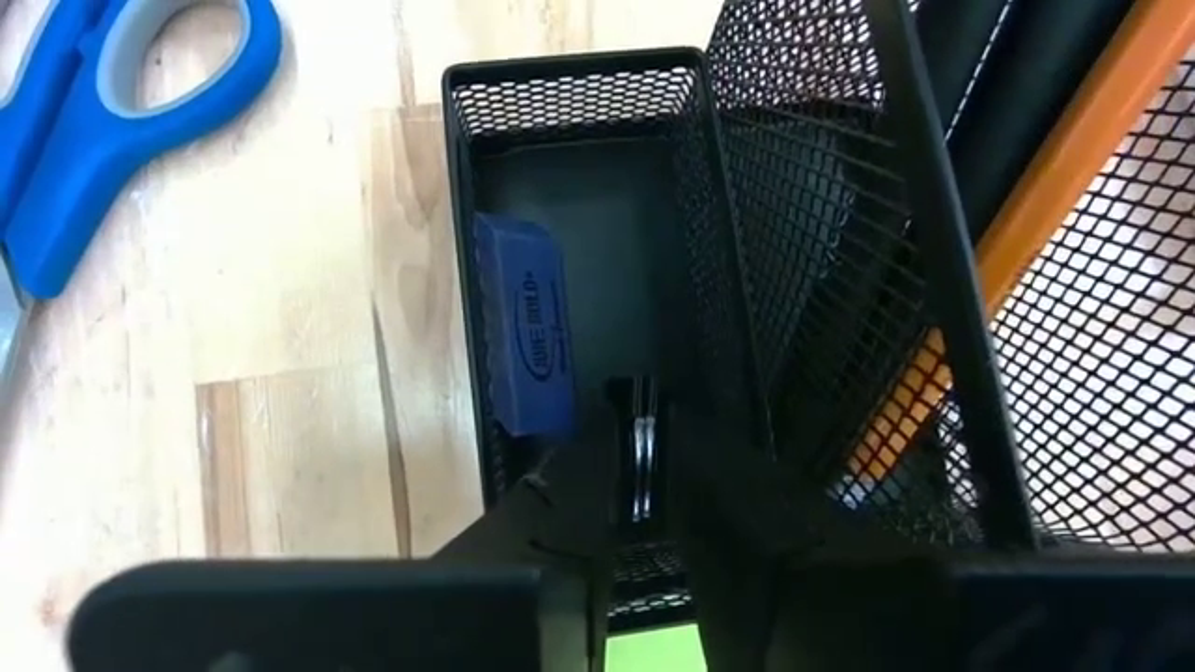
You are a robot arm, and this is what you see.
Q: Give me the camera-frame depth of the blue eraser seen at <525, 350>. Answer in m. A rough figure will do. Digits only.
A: 0.13
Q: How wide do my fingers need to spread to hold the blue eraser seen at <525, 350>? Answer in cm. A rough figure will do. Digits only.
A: 2
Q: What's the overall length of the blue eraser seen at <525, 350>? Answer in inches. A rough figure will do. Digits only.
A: 2
